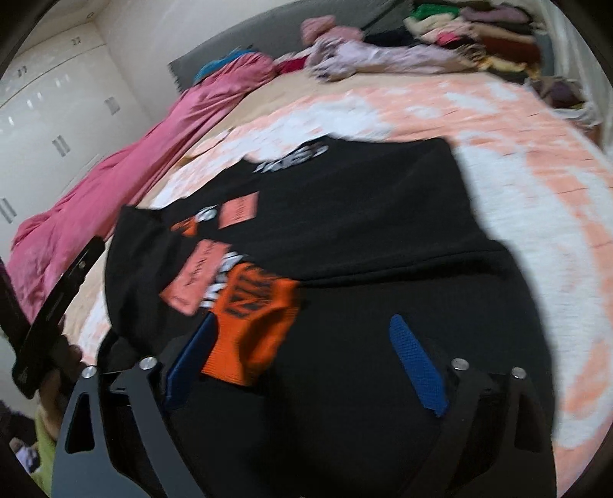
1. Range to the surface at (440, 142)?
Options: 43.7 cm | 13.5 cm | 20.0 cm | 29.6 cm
20.0 cm
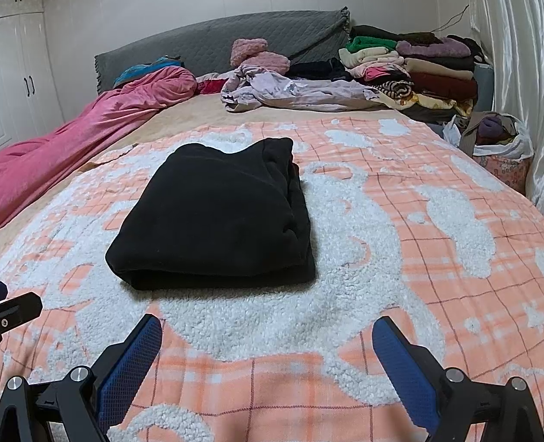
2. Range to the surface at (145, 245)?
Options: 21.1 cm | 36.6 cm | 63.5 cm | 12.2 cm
21.1 cm
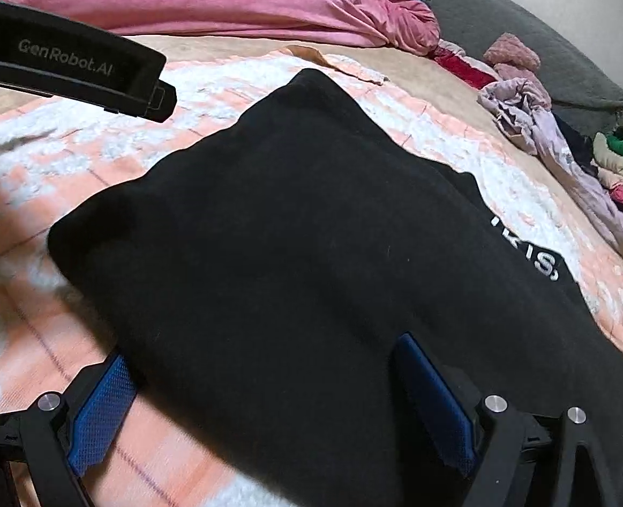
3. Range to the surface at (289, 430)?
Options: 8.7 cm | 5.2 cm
8.7 cm
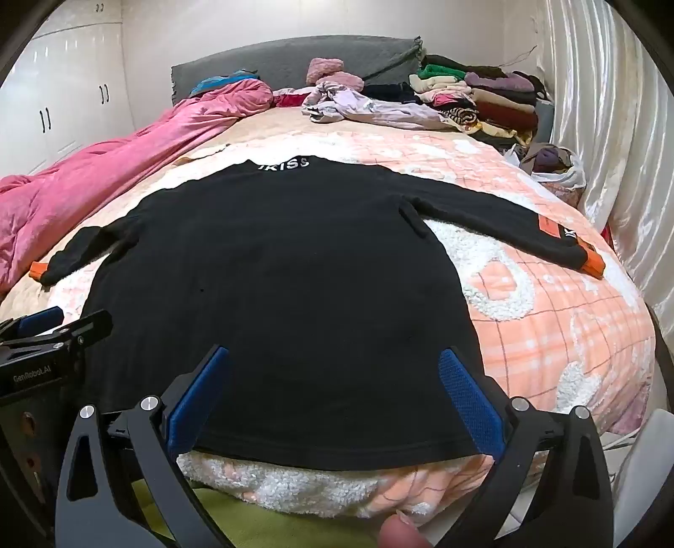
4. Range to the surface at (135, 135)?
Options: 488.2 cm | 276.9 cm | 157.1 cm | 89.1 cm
89.1 cm
